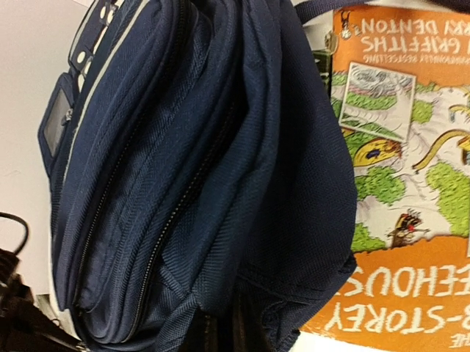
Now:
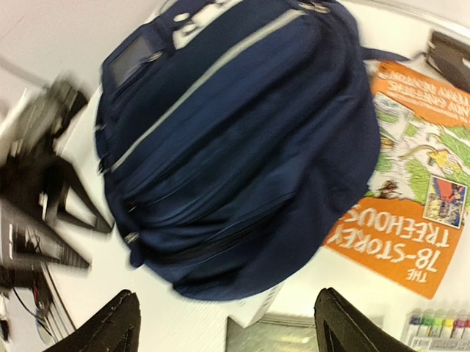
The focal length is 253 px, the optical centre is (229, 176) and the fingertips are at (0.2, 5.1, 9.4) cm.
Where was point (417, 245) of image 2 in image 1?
[463, 300]
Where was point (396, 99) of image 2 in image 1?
[382, 64]
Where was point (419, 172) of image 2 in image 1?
[452, 183]
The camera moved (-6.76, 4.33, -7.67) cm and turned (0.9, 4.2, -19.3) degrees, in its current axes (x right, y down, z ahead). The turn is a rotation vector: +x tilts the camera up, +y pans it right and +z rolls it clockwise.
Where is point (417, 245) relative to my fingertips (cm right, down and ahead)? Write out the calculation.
Same point in image 1: (463, 300)
Lens distortion: too large to triangulate
Depth ~ 16.3 cm
Right of the camera ~ 15.4 cm
Down from the camera ~ 5.6 cm
From the fingertips = (right, down, depth) - fingertips = (15.4, 5.6, 16.3) - (0.2, 5.1, 9.4) = (15.2, 0.5, 6.9) cm
Would closing now pinch that exact spot? no
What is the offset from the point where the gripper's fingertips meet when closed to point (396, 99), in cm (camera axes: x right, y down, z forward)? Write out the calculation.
Same point in image 1: (382, 64)
Lens distortion: too large to triangulate
Depth ~ 19.8 cm
Right of the camera ~ 16.0 cm
Down from the camera ~ -7.4 cm
From the fingertips = (right, down, depth) - fingertips = (16.0, -7.4, 19.8) - (0.2, 5.1, 9.4) = (15.8, -12.5, 10.4) cm
Would closing now pinch that exact spot? no
